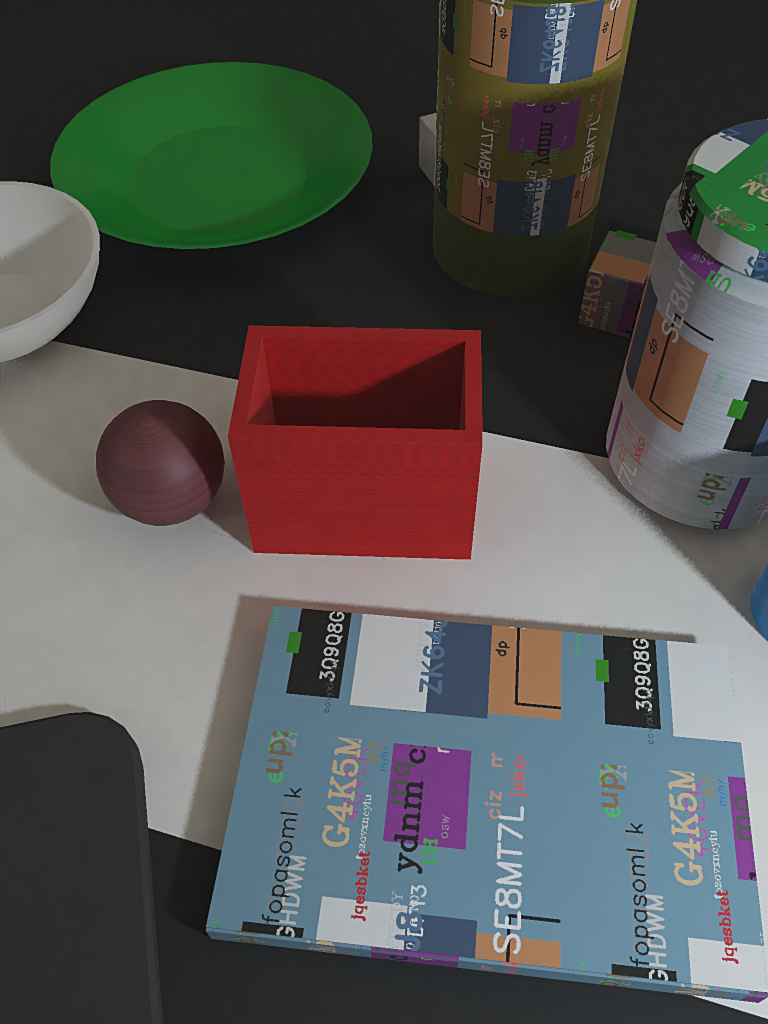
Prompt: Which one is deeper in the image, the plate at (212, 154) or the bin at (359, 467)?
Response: plate

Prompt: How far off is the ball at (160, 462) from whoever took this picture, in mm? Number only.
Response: 389

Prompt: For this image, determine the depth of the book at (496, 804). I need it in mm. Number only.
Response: 340

